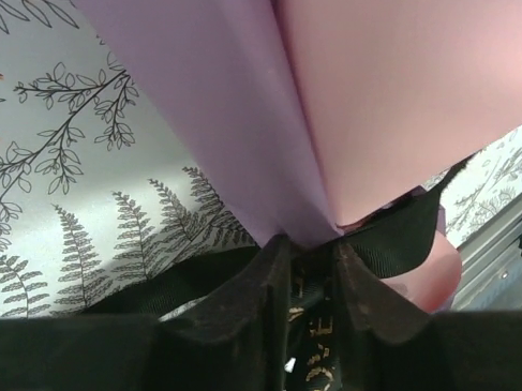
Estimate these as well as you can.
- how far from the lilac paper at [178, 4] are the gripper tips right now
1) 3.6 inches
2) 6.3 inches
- 1
